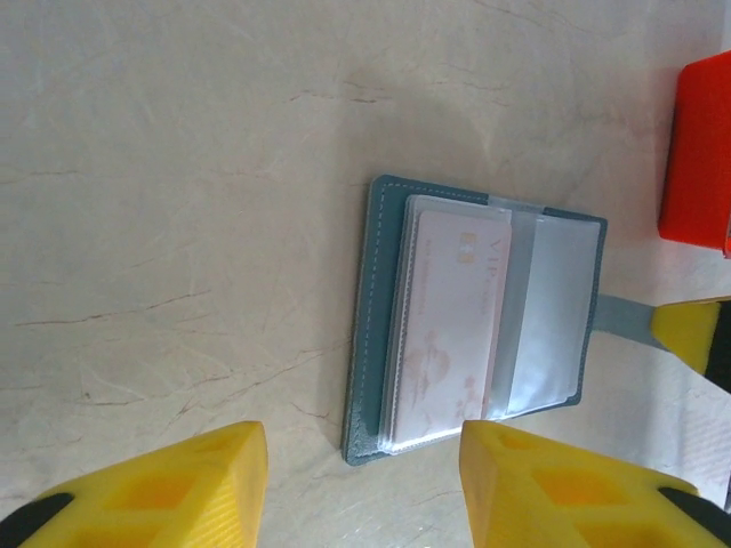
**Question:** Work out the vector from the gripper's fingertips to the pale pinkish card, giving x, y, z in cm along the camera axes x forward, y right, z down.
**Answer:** (8.0, 3.5, -1.4)

